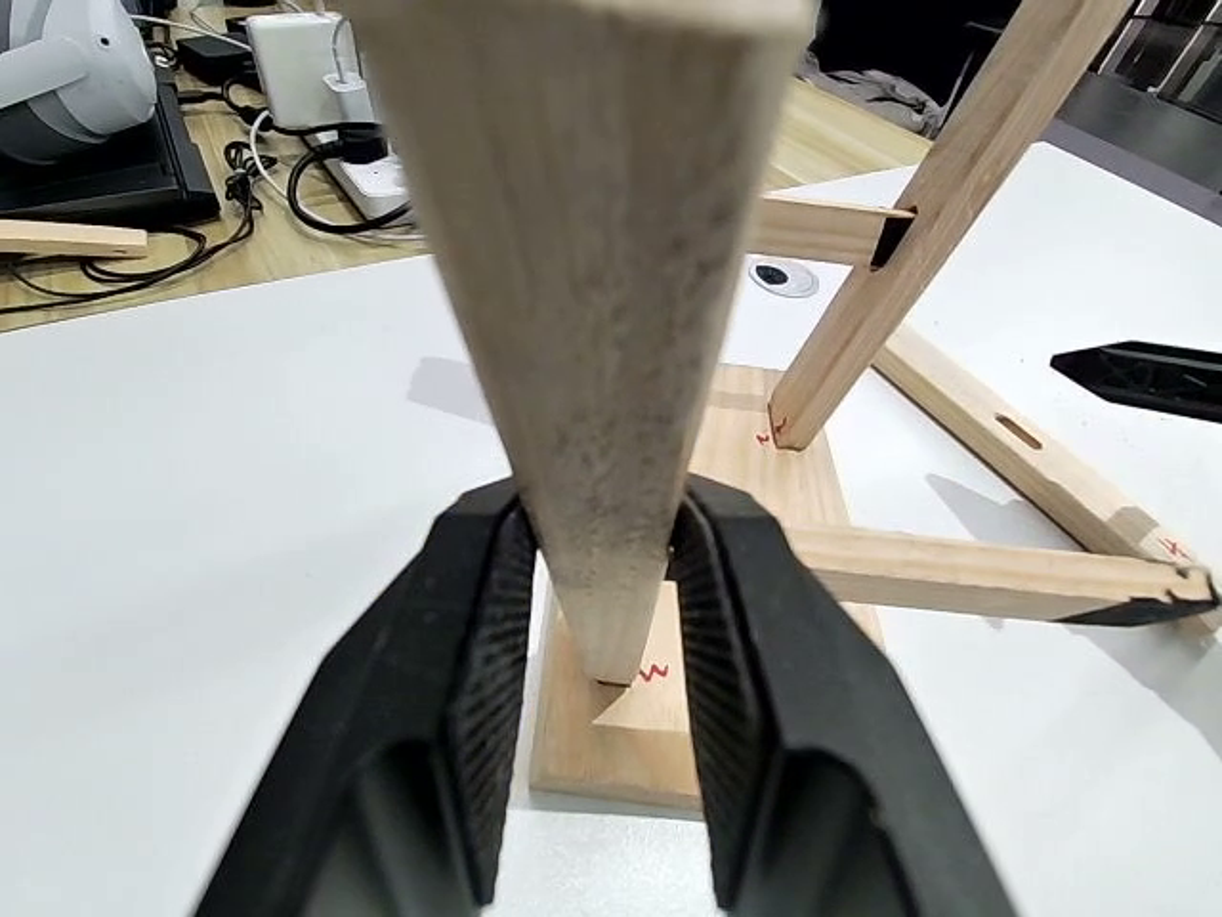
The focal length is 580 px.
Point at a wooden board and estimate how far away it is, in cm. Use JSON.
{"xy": [1051, 42], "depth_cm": 16.4}
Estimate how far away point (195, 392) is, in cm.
33.5
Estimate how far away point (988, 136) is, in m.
0.185
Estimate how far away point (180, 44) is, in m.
0.630
